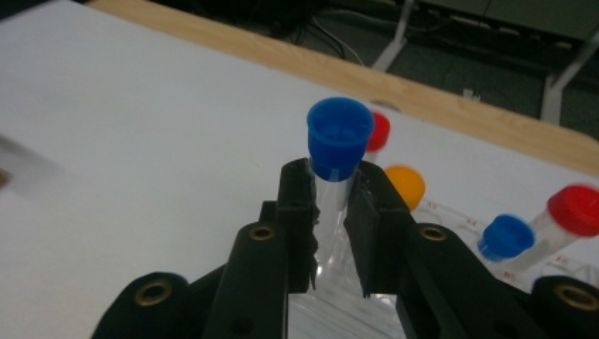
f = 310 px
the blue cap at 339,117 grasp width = 1.3 cm
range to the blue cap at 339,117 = 6.9 cm
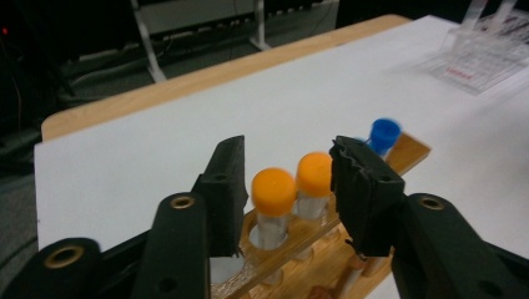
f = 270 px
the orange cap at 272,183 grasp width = 2.0 cm
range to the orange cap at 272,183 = 12.3 cm
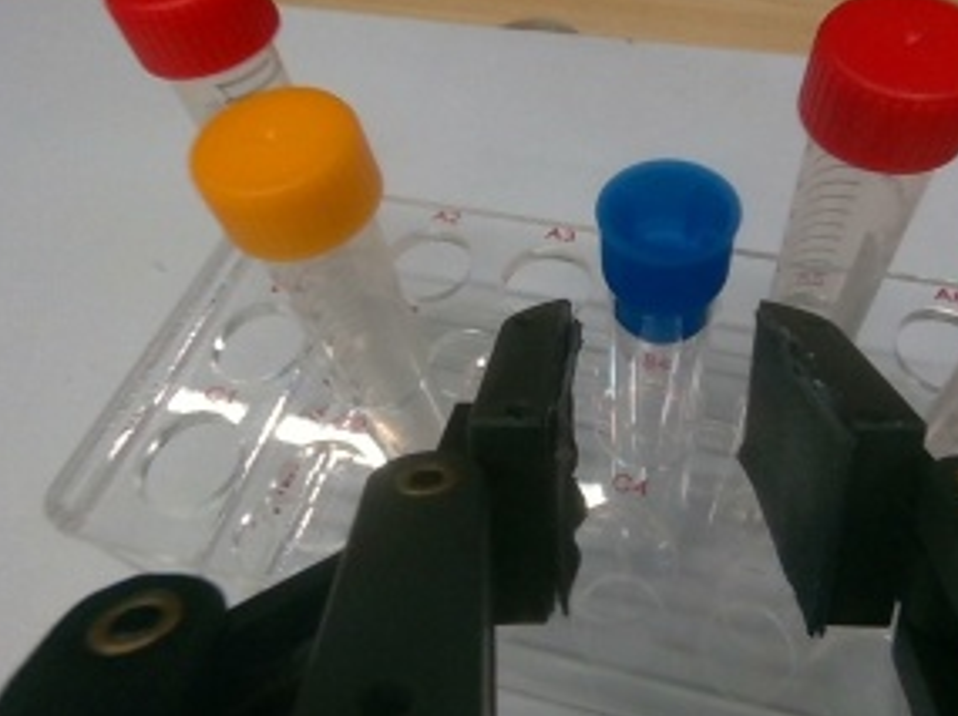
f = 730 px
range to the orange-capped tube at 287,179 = 8.3 cm
